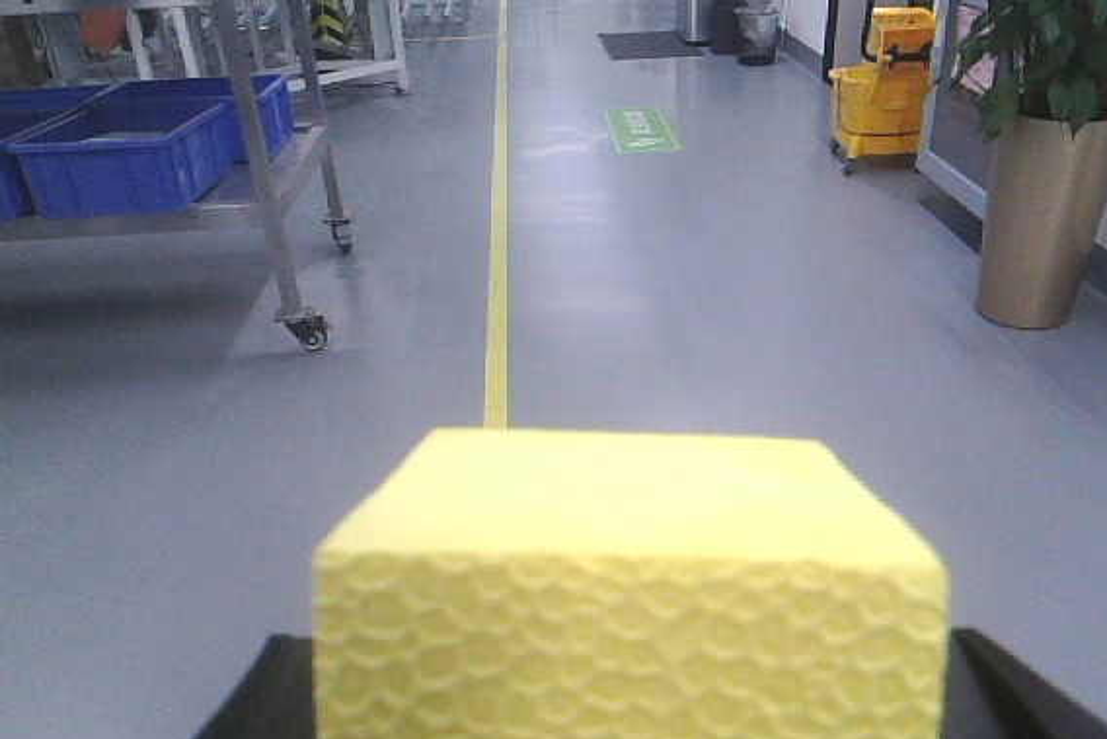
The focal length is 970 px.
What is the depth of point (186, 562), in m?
1.752
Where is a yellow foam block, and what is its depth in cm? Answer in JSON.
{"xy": [624, 665], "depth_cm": 8.5}
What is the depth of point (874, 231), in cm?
309.2
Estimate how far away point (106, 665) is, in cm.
152.6
